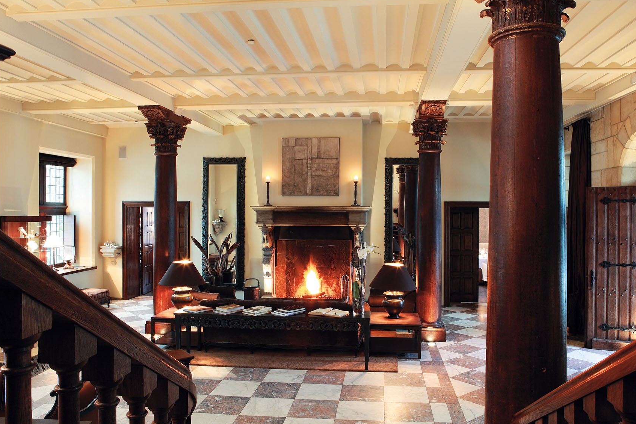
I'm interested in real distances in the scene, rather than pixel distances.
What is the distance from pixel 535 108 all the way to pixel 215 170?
27.0ft

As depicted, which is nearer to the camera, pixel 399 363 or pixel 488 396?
pixel 488 396

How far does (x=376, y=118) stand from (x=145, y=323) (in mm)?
5485

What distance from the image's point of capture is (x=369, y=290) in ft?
28.6

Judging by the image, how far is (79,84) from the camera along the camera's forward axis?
6.01 metres

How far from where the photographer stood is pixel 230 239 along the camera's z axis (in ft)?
30.1

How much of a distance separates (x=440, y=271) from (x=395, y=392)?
237cm

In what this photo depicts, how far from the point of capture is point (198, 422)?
3.92 metres

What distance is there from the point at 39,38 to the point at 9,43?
250mm

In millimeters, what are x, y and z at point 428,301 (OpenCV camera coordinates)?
(1610, 1302, 6313)

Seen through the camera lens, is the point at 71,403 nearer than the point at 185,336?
Yes

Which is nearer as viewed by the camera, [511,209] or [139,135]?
[511,209]

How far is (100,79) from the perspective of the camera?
5080 millimetres

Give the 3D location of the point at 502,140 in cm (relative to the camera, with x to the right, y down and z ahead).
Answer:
(79, -30, 182)

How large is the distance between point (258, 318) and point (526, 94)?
431 cm

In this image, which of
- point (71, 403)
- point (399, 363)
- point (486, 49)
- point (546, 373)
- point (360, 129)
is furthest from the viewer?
point (360, 129)

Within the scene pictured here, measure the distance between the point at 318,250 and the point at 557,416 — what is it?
23.3ft

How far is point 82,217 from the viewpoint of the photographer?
9.27 metres

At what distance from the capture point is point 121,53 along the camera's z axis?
15.8ft

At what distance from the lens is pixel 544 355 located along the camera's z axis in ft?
5.73

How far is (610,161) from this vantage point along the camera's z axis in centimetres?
600

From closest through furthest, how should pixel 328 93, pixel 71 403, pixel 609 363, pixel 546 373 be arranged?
pixel 71 403, pixel 609 363, pixel 546 373, pixel 328 93

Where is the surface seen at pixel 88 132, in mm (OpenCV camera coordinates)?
(-4670, -1617, 9038)
